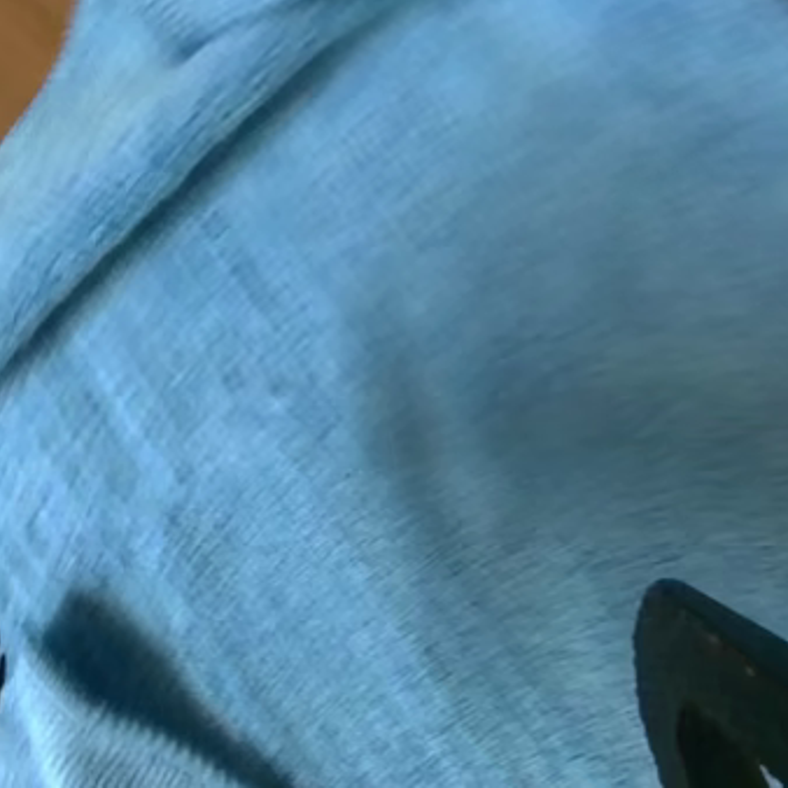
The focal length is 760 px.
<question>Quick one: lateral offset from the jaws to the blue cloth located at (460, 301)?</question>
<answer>3.3 centimetres right</answer>
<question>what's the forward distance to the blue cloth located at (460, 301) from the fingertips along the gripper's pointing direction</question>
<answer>8.2 centimetres</answer>
